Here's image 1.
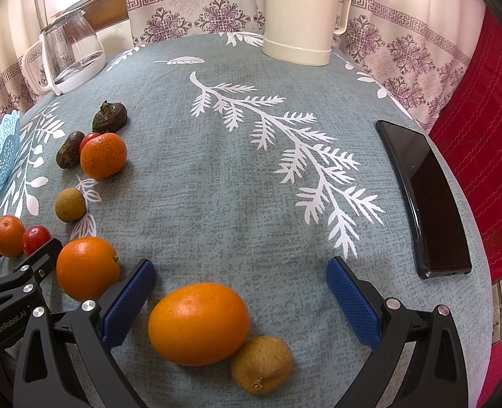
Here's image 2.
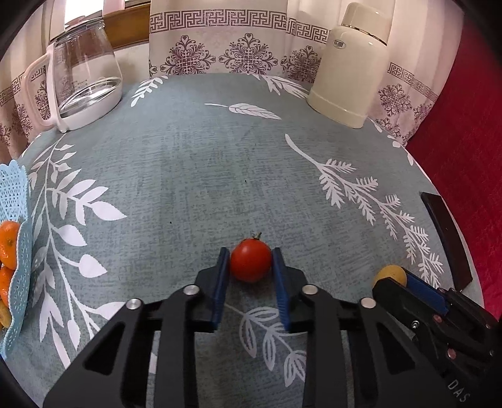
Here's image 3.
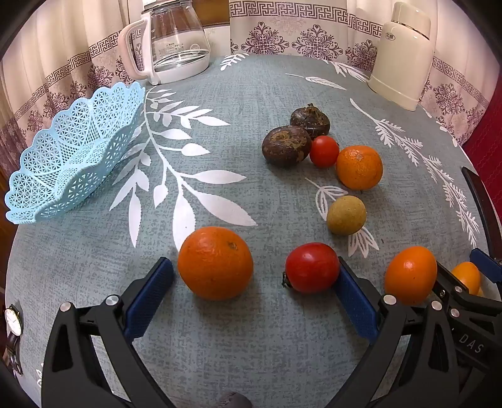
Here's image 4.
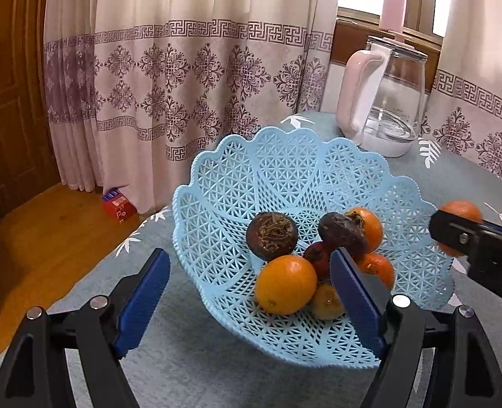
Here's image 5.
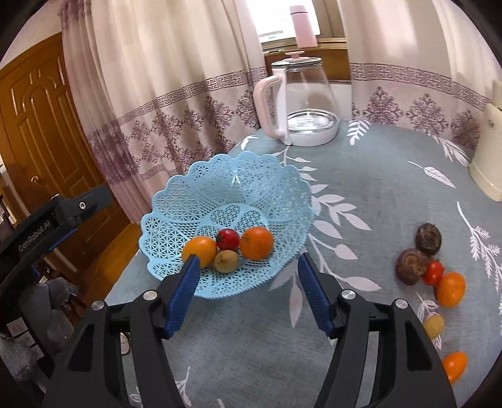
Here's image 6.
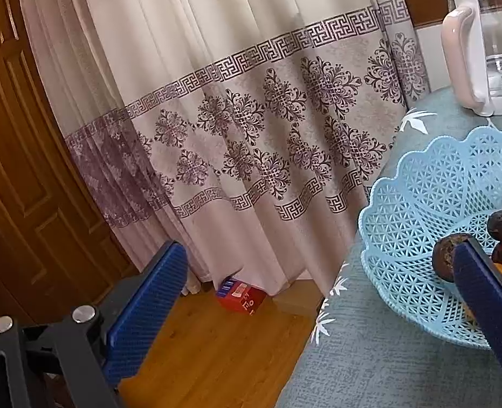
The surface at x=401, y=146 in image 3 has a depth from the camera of 7.0 inches.
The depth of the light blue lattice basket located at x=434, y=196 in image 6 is 10.6 inches.
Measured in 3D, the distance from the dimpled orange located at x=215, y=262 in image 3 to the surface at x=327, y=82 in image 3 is 13.7 inches.
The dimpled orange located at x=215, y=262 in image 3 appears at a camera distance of 3.3 inches.
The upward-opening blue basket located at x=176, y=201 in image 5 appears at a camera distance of 11.0 inches.
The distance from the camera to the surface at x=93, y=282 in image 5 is 45.2 inches.
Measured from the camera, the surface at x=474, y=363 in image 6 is 6.2 inches away.
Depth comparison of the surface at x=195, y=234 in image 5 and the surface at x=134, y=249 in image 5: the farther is the surface at x=134, y=249 in image 5.
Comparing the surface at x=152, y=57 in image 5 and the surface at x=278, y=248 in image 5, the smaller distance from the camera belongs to the surface at x=278, y=248 in image 5.
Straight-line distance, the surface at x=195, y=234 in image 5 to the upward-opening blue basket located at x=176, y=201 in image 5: 2.3 inches.
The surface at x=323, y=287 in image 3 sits 3.4 inches from the camera.
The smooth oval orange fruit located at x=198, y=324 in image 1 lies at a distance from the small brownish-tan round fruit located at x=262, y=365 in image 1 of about 1.2 inches.
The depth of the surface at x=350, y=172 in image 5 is 11.6 inches.
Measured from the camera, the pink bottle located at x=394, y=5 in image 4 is 14.9 inches away.
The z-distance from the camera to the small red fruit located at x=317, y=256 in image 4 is 6.6 inches.
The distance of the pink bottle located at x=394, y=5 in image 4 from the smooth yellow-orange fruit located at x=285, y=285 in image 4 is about 26.0 inches.
